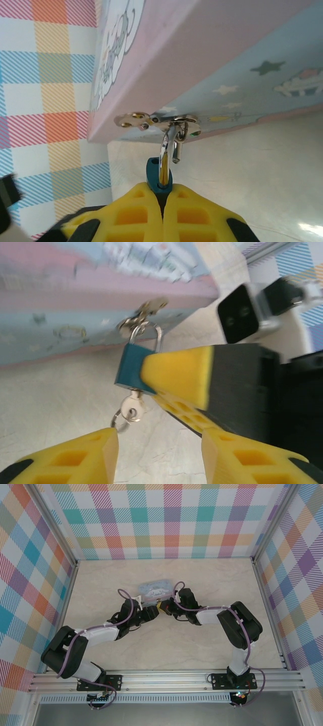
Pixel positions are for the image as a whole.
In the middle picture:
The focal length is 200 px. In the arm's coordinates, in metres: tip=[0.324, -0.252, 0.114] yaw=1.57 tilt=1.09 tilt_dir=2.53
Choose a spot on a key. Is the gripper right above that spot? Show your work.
Key: at (132, 406)
Where the gripper would land: (69, 438)
Offset right in the image ≈ -0.003 m
Offset up in the image ≈ 0.017 m
Image right, in the arm's axes = (cos(yaw), sin(yaw)) = (cos(1.57), sin(1.57)) = (0.001, 1.000)
Image up, in the arm's axes = (-sin(yaw), cos(yaw)) = (-1.000, 0.001)
Move = offset right · image right + offset up · image up = -0.003 · (0.001, 1.000) + 0.017 · (-1.000, 0.001) = (-0.017, -0.003) m
Target = tip + move = (0.324, -0.252) + (-0.017, -0.003) = (0.307, -0.255) m
Distance to move = √((-0.017)² + (-0.003)²) = 0.017 m
Lined up (within 0.02 m)? 0.017 < 0.02, so yes
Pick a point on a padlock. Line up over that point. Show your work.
Padlock: at (132, 367)
Where the gripper would land: (69, 438)
Offset right in the image ≈ -0.008 m, ignoring height (the point only appears right of the landing spot because of the viewpoint)
Offset up in the image ≈ 0.037 m
Image right, in the arm's axes = (cos(yaw), sin(yaw)) = (cos(1.57), sin(1.57)) = (0.001, 1.000)
Image up, in the arm's axes = (-sin(yaw), cos(yaw)) = (-1.000, 0.001)
Move = offset right · image right + offset up · image up = -0.008 · (0.001, 1.000) + 0.037 · (-1.000, 0.001) = (-0.037, -0.008) m
Target = tip + move = (0.324, -0.252) + (-0.037, -0.008) = (0.287, -0.260) m
Distance to move = √((-0.037)² + (-0.008)²) = 0.038 m
Lined up before the move (within 0.02 m)? 0.038 ≥ 0.02, so no
